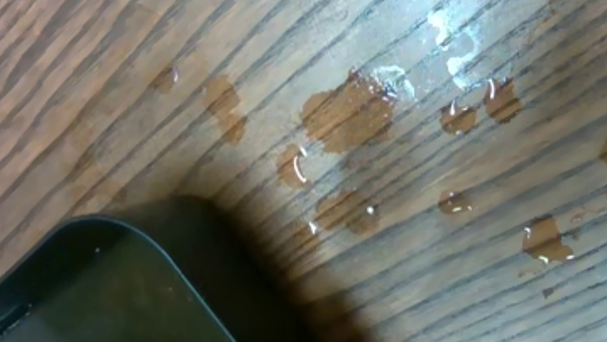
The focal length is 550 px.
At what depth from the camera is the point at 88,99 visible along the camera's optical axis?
0.658 ft

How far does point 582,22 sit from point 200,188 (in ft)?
0.431

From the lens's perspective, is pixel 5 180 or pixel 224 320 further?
pixel 5 180

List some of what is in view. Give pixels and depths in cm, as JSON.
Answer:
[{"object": "black tray", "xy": [110, 336], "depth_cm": 22.1}]

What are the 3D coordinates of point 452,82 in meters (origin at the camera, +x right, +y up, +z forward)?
(0.043, 0.026, 0.157)

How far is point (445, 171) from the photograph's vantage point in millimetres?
164

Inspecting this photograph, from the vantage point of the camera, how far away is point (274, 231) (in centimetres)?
18.9

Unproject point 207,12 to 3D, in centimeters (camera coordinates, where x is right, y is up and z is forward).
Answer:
(-2.9, 4.8, 17.8)

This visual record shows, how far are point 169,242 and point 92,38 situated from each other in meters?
0.080

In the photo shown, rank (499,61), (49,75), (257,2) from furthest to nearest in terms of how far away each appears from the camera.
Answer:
(49,75) → (257,2) → (499,61)

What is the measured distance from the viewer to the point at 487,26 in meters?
0.149

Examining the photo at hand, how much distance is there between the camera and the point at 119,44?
191mm

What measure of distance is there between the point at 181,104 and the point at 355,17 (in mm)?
65

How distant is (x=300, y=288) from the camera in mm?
192

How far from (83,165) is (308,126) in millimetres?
86

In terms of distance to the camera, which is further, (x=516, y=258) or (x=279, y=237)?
(x=279, y=237)

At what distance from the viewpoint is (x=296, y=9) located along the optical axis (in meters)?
0.167

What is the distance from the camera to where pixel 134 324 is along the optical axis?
0.215 m
